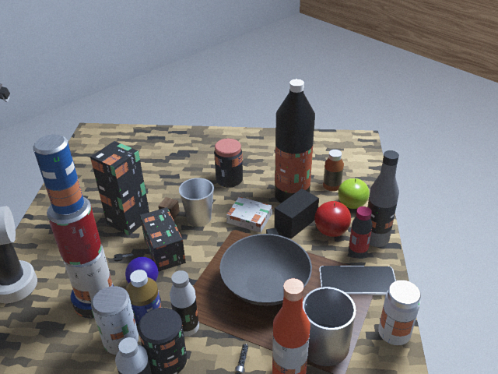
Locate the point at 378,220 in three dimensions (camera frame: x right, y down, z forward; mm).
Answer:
(278, 73, 1146)

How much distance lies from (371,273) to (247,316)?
27.9 cm

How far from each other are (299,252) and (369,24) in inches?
133.35

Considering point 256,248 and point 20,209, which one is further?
point 20,209

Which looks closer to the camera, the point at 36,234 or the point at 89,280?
the point at 89,280

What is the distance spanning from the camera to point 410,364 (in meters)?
0.963

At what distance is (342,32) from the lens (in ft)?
13.902

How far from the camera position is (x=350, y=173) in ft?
4.608

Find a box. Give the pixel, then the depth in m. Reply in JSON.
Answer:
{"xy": [163, 239], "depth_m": 1.120}

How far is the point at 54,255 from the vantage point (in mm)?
1190

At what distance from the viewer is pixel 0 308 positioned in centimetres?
107.6

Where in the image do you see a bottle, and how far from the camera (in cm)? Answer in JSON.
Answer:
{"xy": [142, 294], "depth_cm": 97.8}

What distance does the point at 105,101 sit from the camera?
3.442 meters

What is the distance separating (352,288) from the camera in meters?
1.088

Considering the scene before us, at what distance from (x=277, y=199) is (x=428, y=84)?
2591mm

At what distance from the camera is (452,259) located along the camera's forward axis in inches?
91.30

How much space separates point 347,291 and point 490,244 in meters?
1.575

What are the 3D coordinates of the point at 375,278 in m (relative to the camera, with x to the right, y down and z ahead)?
(0.262, 0.190, 1.108)

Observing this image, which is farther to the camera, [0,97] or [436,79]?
[436,79]
